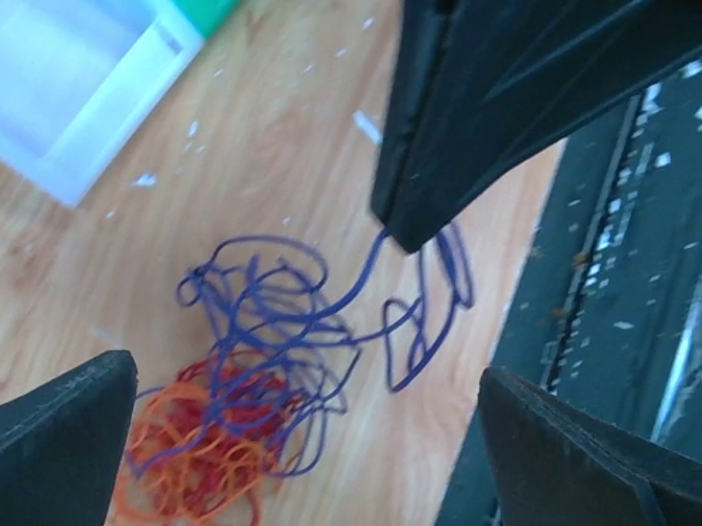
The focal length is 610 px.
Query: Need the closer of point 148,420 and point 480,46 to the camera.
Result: Point 480,46.
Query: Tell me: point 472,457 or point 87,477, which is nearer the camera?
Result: Point 87,477.
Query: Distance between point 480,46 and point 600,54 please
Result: 1.5 in.
